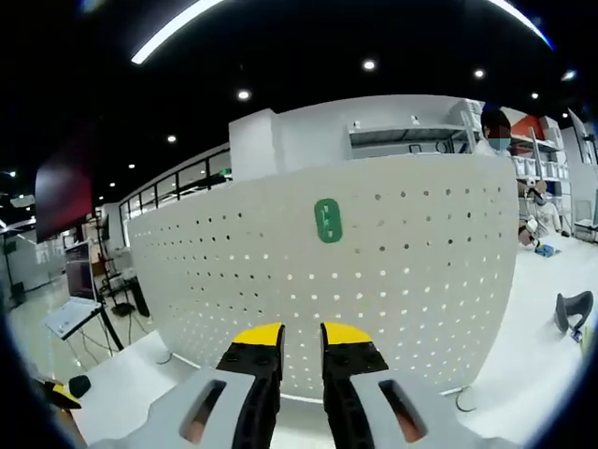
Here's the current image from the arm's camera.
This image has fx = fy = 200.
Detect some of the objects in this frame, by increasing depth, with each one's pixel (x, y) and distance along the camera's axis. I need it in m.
1. white perforated board: [418, 254], 0.175 m
2. green plastic tag: [327, 211], 0.195 m
3. metal shelf: [413, 134], 1.841 m

